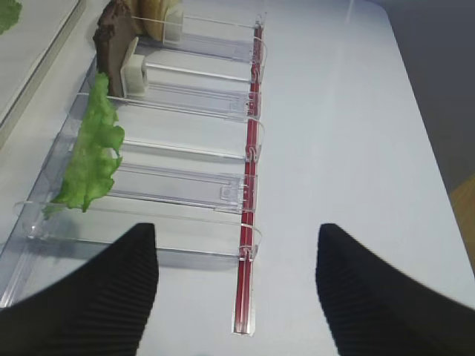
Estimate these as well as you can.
In this picture, the red strip at [249, 192] is left of the gripper or right? Use a full sentence.
Measured against the claw, the red strip at [249, 192] lies right.
How far does the hand have to reach forward to get level with the red strip at [249, 192]? Use a full sentence.
Moving straight along its axis, the tool tip reaches the level of the red strip at [249, 192] after 20.1 cm.
